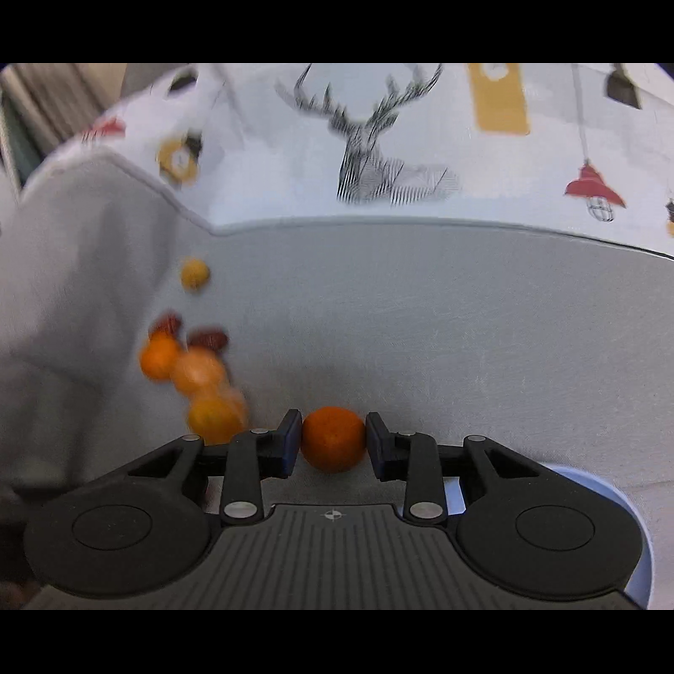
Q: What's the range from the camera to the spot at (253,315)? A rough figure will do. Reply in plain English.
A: It's roughly 24 centimetres from the lens.
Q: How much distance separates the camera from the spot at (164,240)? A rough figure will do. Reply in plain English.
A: Close to 28 centimetres.
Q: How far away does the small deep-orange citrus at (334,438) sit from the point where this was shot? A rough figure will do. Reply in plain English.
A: Somewhere near 13 centimetres.
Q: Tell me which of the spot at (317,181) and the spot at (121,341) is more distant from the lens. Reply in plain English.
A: Farther: the spot at (317,181)
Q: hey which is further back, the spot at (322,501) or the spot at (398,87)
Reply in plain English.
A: The spot at (398,87) is further away.
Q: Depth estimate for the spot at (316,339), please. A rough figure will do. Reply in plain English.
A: About 22 centimetres from the camera.
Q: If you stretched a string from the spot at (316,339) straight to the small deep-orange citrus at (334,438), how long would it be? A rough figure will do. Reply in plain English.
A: About 10 centimetres apart.
